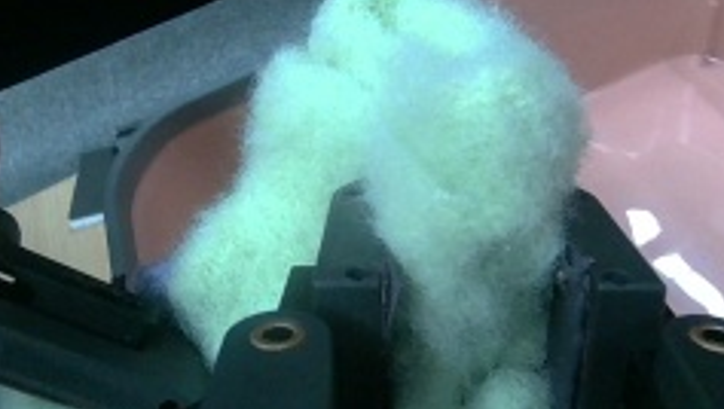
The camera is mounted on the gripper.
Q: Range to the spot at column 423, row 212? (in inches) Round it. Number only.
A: 3
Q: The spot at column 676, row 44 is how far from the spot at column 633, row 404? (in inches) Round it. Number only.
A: 10
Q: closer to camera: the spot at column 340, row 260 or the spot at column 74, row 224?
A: spot at column 340, row 260
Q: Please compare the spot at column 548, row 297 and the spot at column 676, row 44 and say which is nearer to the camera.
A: spot at column 548, row 297
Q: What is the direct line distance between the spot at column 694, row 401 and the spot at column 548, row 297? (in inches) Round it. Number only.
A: 1
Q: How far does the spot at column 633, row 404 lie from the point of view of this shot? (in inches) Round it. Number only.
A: 3
